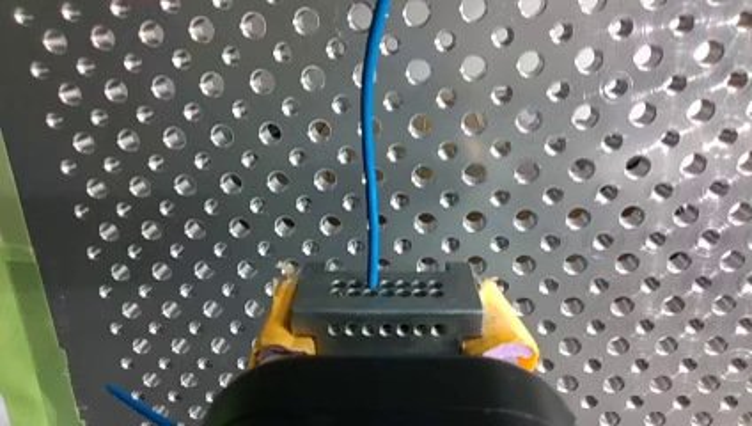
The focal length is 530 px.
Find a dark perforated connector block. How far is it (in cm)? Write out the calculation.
Position in the image: (410, 316)
Edges: (293, 308), (481, 308)
Size in pixels = 481 - 293 = 188 px
Physical size ≈ 4.0 cm
Distance from the camera = focal length · physical size / size in pixels = 530 · 4.0 / 188 = 11.3 cm
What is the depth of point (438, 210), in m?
0.217
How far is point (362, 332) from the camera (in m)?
0.115
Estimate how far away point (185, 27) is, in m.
0.201
